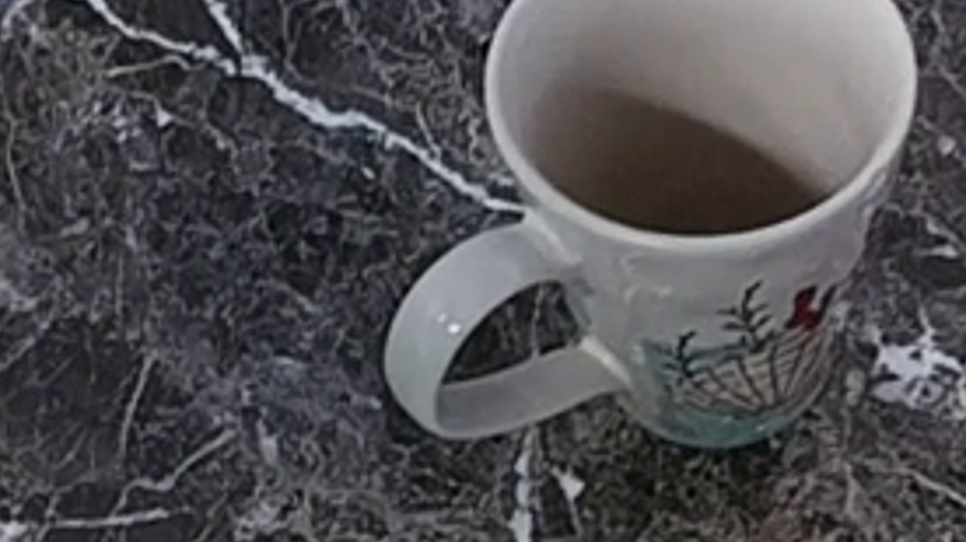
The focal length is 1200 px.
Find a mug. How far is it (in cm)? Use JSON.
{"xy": [698, 75], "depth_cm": 29.0}
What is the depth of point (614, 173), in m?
0.297
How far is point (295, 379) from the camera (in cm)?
38.9
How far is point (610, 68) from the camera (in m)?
0.279
